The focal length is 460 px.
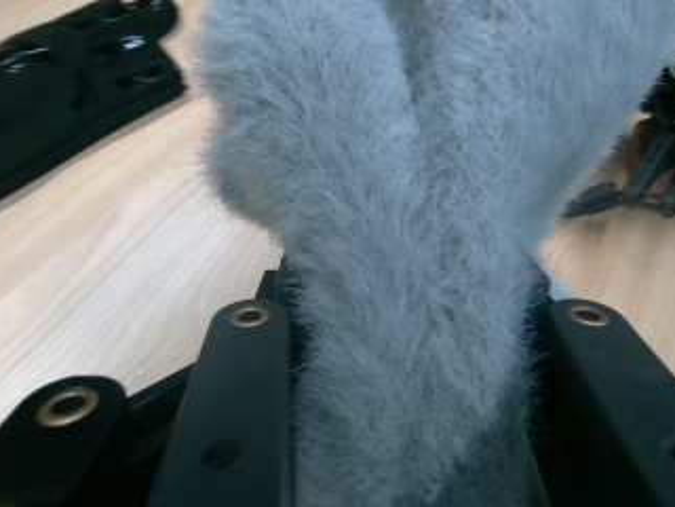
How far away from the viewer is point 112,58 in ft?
0.99

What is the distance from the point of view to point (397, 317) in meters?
0.08

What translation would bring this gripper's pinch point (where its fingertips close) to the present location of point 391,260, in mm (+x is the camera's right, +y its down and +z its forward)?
(-7, -1, -34)

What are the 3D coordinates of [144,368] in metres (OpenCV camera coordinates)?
(-0.097, 0.058, 0.236)

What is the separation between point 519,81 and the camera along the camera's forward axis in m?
0.08

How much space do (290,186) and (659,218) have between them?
0.38 m

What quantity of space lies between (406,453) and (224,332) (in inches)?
1.38

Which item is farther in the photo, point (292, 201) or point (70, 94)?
point (70, 94)

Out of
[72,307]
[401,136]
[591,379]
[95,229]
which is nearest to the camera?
[591,379]

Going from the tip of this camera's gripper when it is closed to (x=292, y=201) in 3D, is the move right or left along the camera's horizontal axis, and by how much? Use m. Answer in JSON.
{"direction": "left", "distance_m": 0.024}

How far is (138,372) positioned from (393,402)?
0.20 metres

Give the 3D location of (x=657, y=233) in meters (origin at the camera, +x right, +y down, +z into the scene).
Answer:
(0.249, -0.016, 0.341)

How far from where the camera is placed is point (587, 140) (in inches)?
3.32

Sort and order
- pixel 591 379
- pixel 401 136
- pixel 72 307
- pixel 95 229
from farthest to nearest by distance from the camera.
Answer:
1. pixel 95 229
2. pixel 72 307
3. pixel 401 136
4. pixel 591 379

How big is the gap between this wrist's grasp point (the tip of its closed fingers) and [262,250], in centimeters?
17.5

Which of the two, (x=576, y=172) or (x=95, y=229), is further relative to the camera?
(x=95, y=229)

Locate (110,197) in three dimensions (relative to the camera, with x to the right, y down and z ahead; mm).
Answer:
(-132, -33, 274)

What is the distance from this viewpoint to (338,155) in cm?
8.0

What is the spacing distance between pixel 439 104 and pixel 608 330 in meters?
0.05

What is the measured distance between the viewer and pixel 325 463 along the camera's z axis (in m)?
0.07

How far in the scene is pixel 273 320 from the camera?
77 millimetres

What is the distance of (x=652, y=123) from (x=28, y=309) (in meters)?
0.40

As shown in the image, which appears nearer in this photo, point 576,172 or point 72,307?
point 576,172

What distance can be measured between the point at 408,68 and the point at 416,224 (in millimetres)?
31

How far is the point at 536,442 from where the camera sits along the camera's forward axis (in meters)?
0.07

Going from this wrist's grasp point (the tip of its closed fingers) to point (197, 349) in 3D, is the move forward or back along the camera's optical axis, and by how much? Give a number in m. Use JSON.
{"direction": "forward", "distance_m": 0.133}

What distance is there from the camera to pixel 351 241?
7.8cm
